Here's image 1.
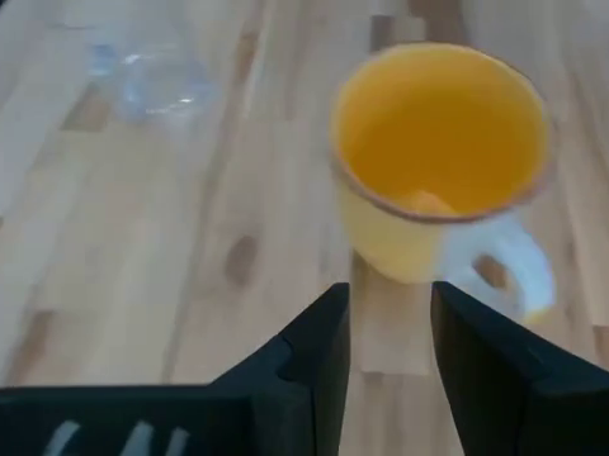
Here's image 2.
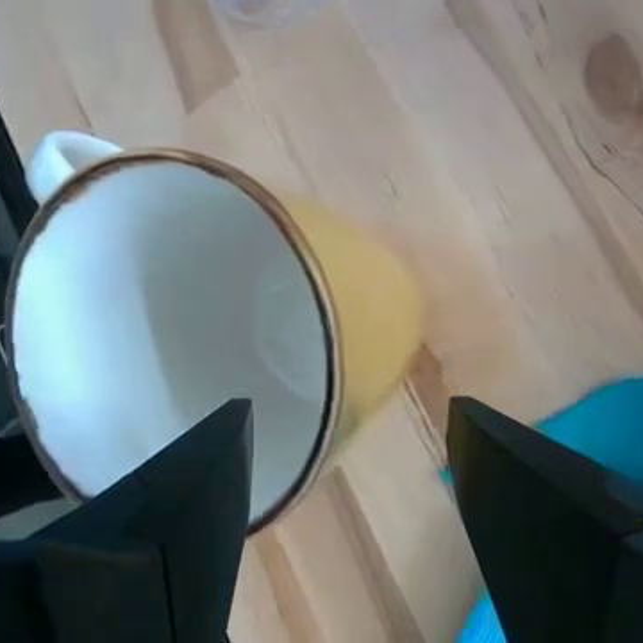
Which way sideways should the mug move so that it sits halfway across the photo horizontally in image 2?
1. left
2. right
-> 2
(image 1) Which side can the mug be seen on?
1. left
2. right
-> 2
